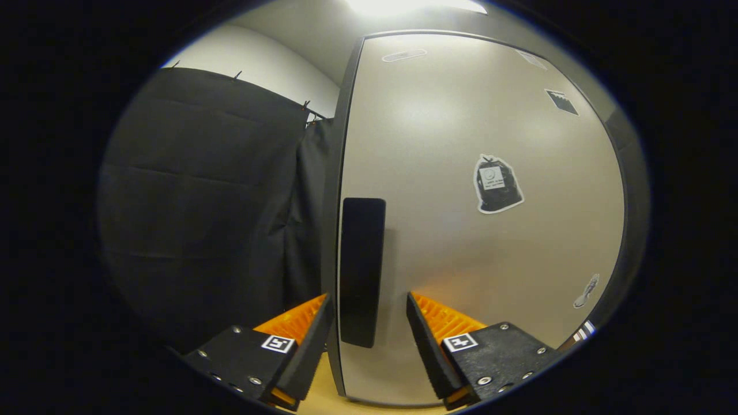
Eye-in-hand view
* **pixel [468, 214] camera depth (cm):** 13.5
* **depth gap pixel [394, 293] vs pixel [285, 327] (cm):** 7.4
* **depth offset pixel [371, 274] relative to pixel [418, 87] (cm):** -2.6
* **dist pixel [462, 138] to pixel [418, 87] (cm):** 8.8
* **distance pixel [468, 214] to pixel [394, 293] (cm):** 10.2
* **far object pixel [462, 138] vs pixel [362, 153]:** pixel [362, 153]
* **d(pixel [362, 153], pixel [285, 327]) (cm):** 17.4
